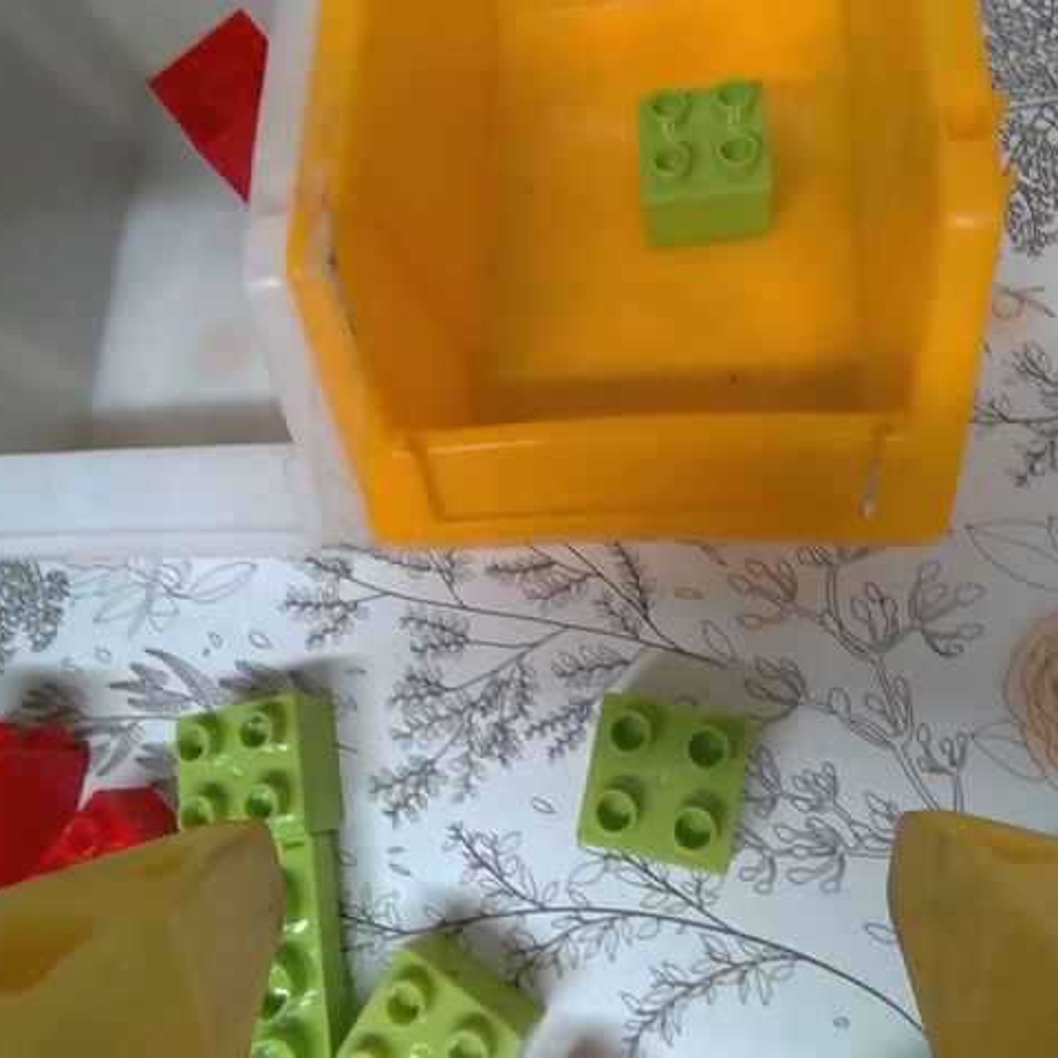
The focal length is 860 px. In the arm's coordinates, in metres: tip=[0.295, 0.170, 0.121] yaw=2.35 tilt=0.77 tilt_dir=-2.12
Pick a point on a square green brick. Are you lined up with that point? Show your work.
Square green brick: at (252, 759)
Where the gripper would land if lowered vertically: (680, 827)
Gap right in the picture ≈ -0.098 m
Gap up in the picture ≈ 0.016 m
Picture right, in the arm's axes = (cos(yaw), sin(yaw)) = (cos(2.35), sin(2.35)) = (-0.703, 0.711)
Picture up, in the arm's axes = (-sin(yaw), cos(yaw)) = (-0.711, -0.703)
Move = gap right * picture right + gap up * picture up = -0.098 * (-0.703, 0.711) + 0.016 * (-0.711, -0.703) = (0.058, -0.081) m
Target = tip + move = (0.295, 0.170) + (0.058, -0.081) = (0.353, 0.089) m
Length of the move = sqrt(0.058^2 + (-0.081)^2) = 0.100 m
Lined up (within 0.02 m)? 0.100 >= 0.02, so no
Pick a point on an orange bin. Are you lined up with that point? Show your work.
Orange bin: at (541, 375)
Where the gripper would land if lowered vertically: (680, 827)
Gap right in the picture ≈ -0.033 m
Gap up in the picture ≈ 0.111 m
Picture right, in the arm's axes = (cos(yaw), sin(yaw)) = (cos(2.35), sin(2.35)) = (-0.703, 0.711)
Picture up, in the arm's axes = (-sin(yaw), cos(yaw)) = (-0.711, -0.703)
Move = gap right * picture right + gap up * picture up = -0.033 * (-0.703, 0.711) + 0.111 * (-0.711, -0.703) = (-0.056, -0.101) m
Target = tip + move = (0.295, 0.170) + (-0.056, -0.101) = (0.239, 0.069) m
Length of the move = sqrt((-0.056)^2 + (-0.101)^2) = 0.115 m
Lined up (within 0.02 m)? 0.115 >= 0.02, so no
